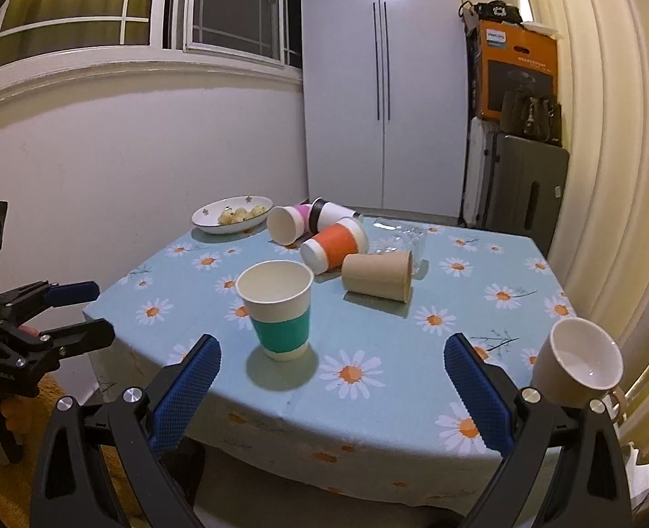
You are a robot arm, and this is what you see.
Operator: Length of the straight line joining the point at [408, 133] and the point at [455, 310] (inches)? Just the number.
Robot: 56
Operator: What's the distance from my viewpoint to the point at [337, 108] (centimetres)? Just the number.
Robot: 151
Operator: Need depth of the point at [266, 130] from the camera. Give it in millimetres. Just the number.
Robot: 1300
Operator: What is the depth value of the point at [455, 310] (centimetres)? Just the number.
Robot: 34
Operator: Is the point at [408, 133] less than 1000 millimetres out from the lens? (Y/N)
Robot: N
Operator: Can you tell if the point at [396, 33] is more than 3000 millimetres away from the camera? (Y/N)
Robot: N
